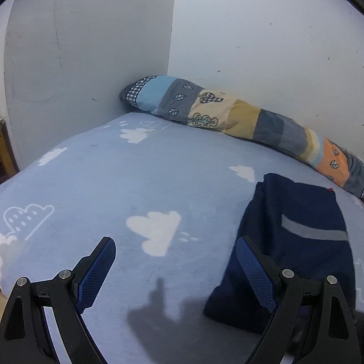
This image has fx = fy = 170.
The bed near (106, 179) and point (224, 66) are 106.2 centimetres apart.
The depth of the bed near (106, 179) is 43.0 centimetres.
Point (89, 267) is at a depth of 7.3 centimetres.
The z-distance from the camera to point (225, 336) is 17.4 centimetres.
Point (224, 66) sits 96.5 centimetres from the camera.
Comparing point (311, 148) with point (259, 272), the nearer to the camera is point (259, 272).
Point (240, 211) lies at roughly 39.6 centimetres from the camera.
